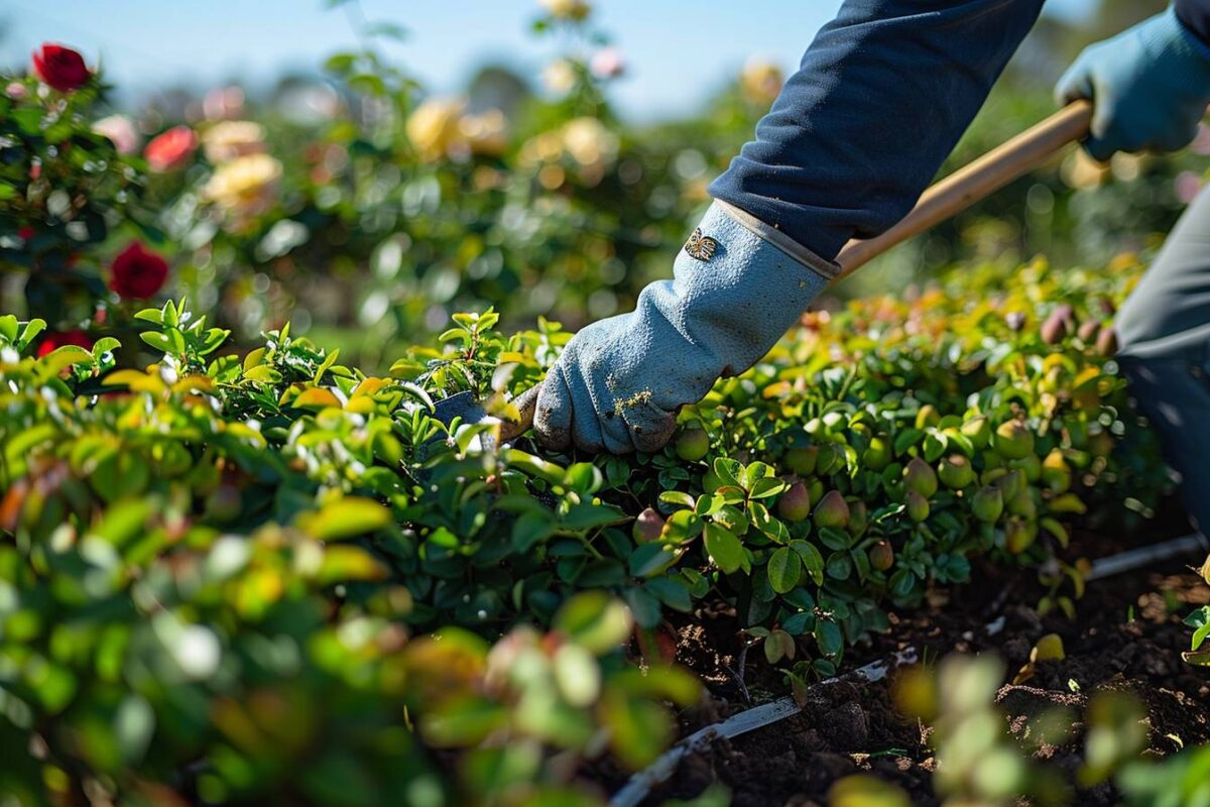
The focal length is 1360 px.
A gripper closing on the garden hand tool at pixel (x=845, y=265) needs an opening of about 11.0 centimetres.
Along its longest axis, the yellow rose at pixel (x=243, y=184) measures 11.5 centimetres.
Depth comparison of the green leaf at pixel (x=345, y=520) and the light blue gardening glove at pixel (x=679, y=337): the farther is the light blue gardening glove.
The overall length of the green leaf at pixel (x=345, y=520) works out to 4.6 centimetres.
